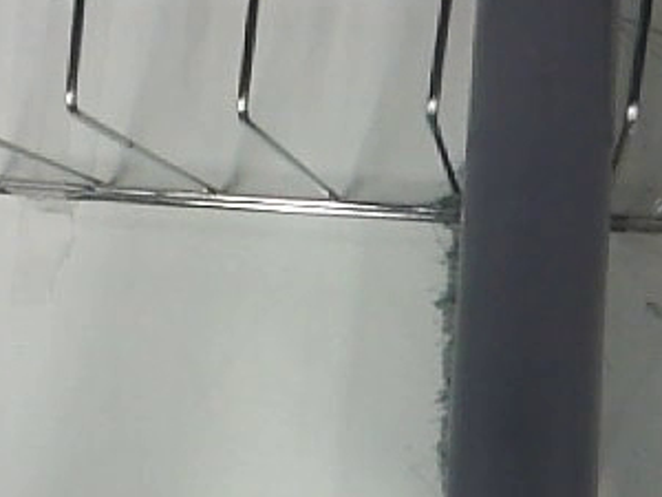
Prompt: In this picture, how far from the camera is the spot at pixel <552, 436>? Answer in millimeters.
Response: I'd estimate 197 mm.

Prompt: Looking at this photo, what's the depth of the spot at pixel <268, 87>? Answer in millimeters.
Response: 330 mm from the camera.

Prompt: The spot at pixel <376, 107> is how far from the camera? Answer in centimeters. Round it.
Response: It's 32 cm away.

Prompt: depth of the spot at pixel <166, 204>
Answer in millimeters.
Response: Approximately 337 mm.

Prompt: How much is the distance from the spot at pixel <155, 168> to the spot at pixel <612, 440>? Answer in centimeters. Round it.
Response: Straight line: 16 cm.

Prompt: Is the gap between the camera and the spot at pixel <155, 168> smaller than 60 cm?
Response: Yes

